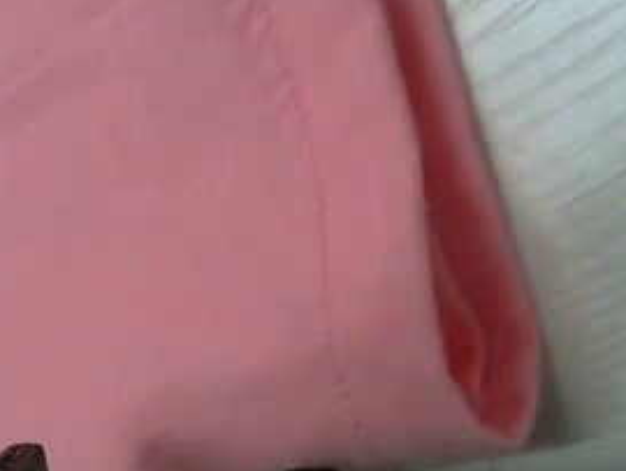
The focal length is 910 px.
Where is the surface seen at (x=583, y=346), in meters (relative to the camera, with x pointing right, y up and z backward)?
(0.036, -0.015, -0.125)

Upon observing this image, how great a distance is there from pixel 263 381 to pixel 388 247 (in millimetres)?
33

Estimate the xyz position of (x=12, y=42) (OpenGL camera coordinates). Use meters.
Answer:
(-0.057, 0.036, -0.173)

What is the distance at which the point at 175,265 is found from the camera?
16.0 cm

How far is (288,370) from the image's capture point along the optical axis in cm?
14.7

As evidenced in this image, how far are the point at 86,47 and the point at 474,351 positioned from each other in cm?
8.6

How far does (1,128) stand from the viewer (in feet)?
0.588

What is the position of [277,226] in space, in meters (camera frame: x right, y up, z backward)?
(-0.006, 0.001, -0.147)

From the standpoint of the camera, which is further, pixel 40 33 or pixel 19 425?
pixel 19 425

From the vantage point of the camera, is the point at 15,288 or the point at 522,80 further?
the point at 15,288

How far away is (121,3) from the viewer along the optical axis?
0.514 ft

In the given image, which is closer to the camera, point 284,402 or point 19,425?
point 284,402

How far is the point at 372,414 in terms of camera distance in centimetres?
13.8

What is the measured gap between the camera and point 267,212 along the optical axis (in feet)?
0.482

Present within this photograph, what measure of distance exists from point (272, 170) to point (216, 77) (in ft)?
0.058

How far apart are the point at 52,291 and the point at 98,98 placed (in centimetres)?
4.1

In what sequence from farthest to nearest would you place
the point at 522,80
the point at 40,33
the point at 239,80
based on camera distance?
1. the point at 40,33
2. the point at 239,80
3. the point at 522,80

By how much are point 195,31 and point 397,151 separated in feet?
0.134

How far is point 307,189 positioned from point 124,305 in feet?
0.157

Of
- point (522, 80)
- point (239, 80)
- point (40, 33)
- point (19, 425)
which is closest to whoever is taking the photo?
point (522, 80)

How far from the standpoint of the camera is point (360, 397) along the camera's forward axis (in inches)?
5.48

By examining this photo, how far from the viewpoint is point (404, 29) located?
13.0cm

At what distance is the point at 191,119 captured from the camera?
0.502ft
